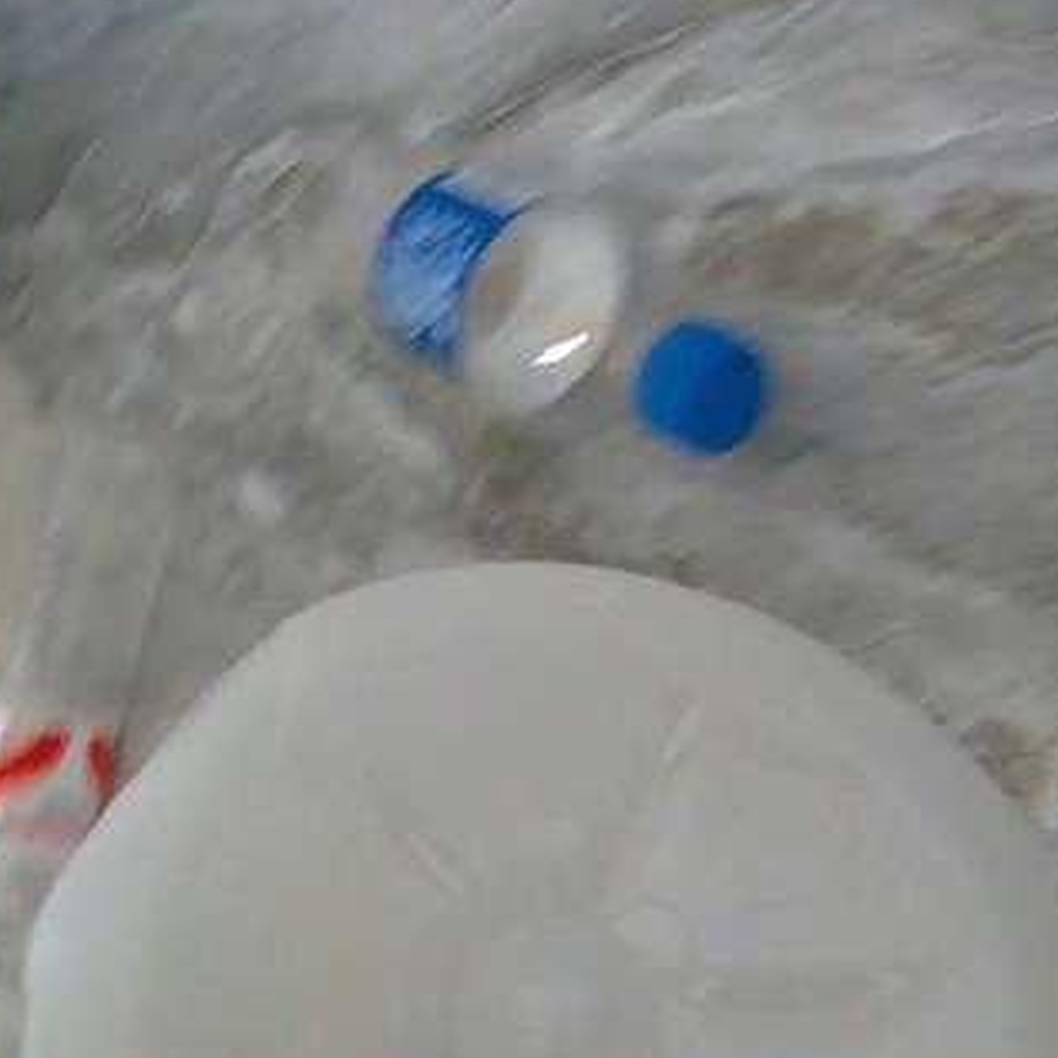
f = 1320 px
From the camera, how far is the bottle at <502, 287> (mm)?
338 mm
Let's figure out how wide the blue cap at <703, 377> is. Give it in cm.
3.3 cm
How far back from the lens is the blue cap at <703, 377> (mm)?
306 mm
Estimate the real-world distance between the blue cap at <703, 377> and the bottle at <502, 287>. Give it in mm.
64 mm
